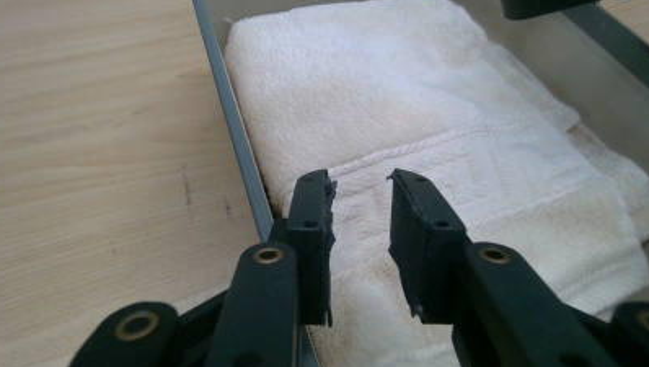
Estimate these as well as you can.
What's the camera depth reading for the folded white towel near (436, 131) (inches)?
6.7
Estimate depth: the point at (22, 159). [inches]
8.5
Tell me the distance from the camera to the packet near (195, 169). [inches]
no packet in view
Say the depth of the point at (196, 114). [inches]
9.5
